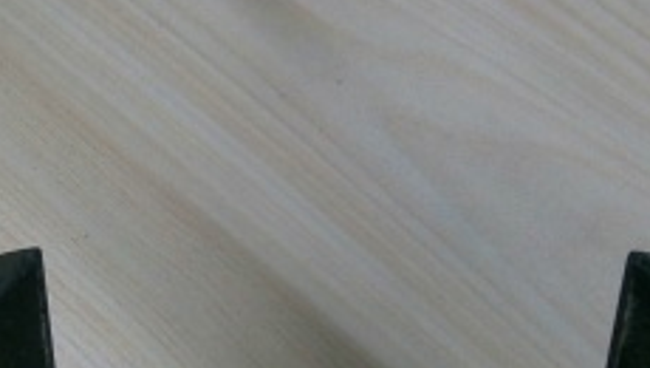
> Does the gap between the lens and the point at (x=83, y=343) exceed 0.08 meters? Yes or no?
Yes.
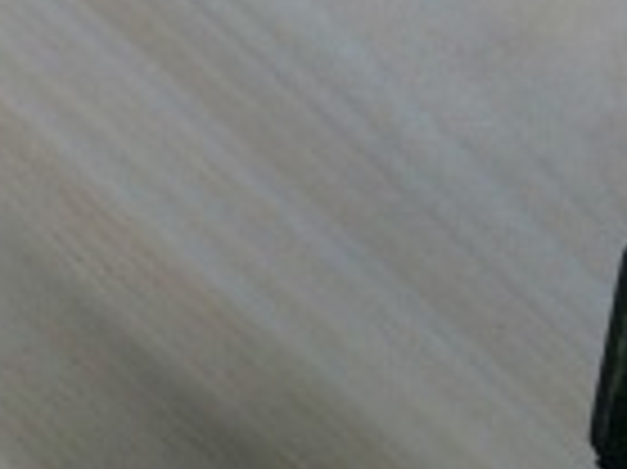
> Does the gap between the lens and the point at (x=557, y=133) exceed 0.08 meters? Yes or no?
Yes.
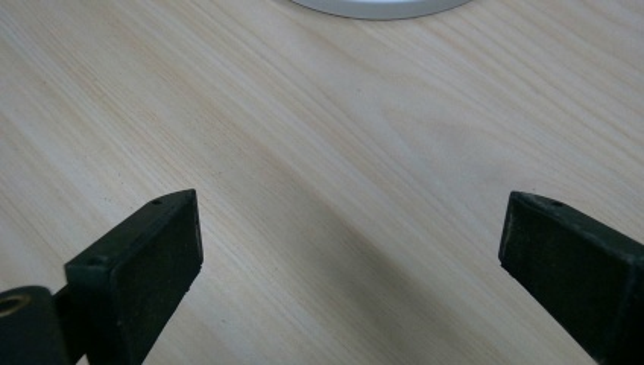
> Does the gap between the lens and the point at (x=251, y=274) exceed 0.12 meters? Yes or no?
Yes.
